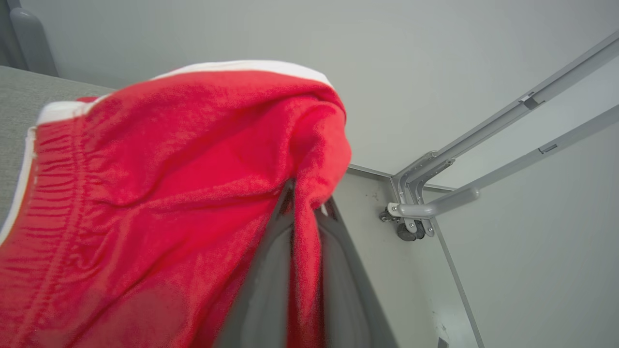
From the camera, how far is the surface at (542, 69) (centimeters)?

50.9 centimetres

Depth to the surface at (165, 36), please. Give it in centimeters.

39.7 centimetres

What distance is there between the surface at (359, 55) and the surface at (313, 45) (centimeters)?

9.7 centimetres

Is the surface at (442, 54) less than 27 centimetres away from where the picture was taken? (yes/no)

no

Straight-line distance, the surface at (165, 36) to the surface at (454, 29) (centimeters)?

52.1 centimetres

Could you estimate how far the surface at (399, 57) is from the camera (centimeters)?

48.6 centimetres

